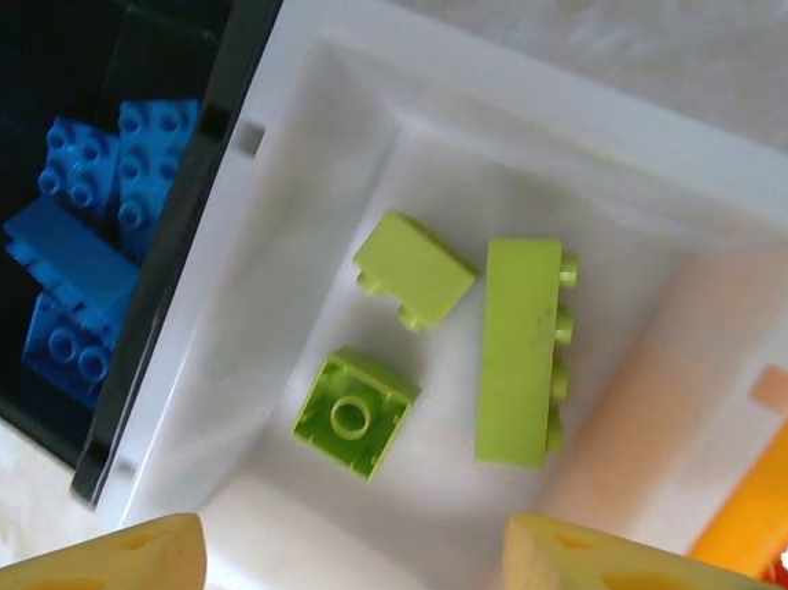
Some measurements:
Q: With respect to the gripper's fingertips, which is closer: the blue legos at (90, 248) or the white bin at (488, 83)?
A. the blue legos
B. the white bin
A: B
Q: does moving the black bin at (175, 227) to the blue legos at (90, 248) mean bringing it closer to the camera or farther from the camera?
A. closer
B. farther
A: B
Q: What's the sideways direction that gets the gripper clear of the black bin at (175, 227)?
A. left
B. right
A: B
Q: For the gripper to reach the black bin at (175, 227), is the correct image-space direction down or up?
A. up
B. down
A: A
